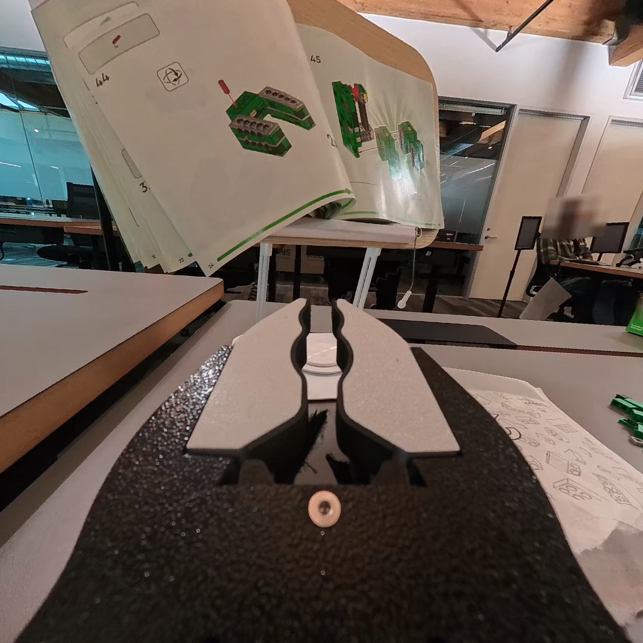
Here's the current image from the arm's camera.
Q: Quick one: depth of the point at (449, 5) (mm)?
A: The point at (449, 5) sits about 2872 millimetres away.
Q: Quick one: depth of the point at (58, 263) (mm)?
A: The point at (58, 263) sits about 2570 millimetres away.
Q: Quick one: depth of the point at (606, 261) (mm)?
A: The point at (606, 261) sits about 3441 millimetres away.
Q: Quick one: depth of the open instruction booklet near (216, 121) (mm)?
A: The open instruction booklet near (216, 121) sits about 178 millimetres away.
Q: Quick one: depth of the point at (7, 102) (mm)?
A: The point at (7, 102) sits about 3234 millimetres away.
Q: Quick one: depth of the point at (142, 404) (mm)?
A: The point at (142, 404) sits about 243 millimetres away.
